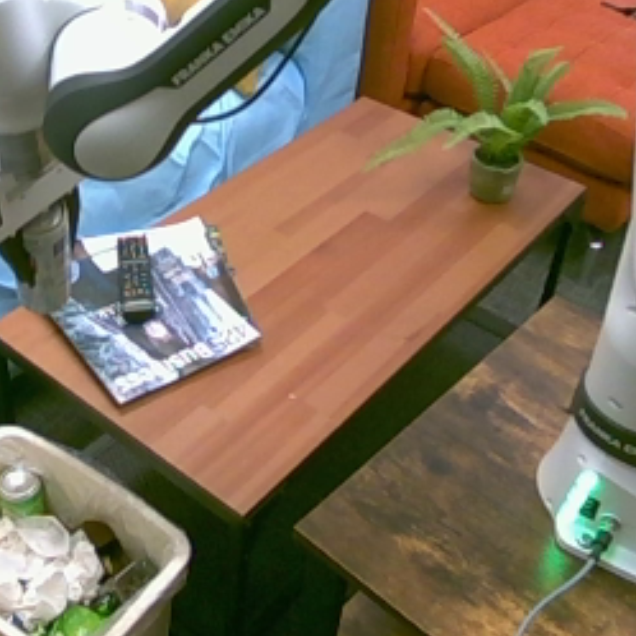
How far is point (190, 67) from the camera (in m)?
0.712
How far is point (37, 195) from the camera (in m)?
0.928
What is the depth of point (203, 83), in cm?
72.4
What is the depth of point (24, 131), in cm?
83.6
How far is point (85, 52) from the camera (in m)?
0.757
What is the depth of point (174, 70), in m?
0.711
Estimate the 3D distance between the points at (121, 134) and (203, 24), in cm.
10.0
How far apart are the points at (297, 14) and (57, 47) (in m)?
0.201
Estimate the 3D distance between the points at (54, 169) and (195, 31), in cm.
27.7
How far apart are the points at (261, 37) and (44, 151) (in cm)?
24.4
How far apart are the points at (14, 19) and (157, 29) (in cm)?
11.4
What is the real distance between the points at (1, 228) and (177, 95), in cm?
26.5
